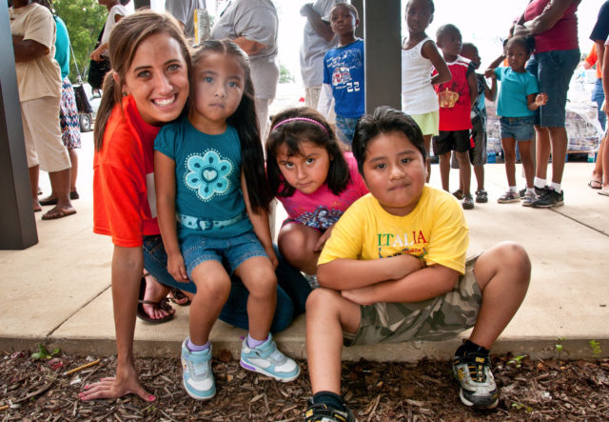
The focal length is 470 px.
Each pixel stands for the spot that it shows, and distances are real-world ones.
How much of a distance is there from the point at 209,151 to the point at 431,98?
276cm

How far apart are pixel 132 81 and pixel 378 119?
37.4 inches

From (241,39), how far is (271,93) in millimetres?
478

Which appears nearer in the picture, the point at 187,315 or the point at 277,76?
the point at 187,315

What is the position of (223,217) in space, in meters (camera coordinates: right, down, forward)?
(-0.34, 0.03, 2.00)

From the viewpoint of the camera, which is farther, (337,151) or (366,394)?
(337,151)

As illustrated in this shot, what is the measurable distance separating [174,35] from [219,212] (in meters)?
0.73

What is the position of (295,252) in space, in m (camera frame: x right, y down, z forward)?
(-0.04, 0.19, 2.16)

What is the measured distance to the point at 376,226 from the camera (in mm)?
1800

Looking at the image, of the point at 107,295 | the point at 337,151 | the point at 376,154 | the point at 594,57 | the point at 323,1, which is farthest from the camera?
the point at 594,57

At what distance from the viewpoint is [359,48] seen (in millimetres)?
4137

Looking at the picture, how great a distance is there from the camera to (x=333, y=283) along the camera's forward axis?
5.80 feet

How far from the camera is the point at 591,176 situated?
548 centimetres

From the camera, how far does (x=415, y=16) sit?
404cm

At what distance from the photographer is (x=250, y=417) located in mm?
1704

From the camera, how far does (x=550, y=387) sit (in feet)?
5.80

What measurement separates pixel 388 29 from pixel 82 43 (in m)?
33.2

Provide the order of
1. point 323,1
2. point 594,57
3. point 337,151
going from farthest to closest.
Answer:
point 594,57 → point 323,1 → point 337,151

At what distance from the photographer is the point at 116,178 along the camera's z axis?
5.74 feet

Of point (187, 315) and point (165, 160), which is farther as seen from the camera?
point (187, 315)

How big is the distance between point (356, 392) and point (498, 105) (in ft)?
11.8

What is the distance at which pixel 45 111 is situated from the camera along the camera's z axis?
4227 millimetres

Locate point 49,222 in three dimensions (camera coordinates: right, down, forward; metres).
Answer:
(-2.23, 0.10, 4.14)
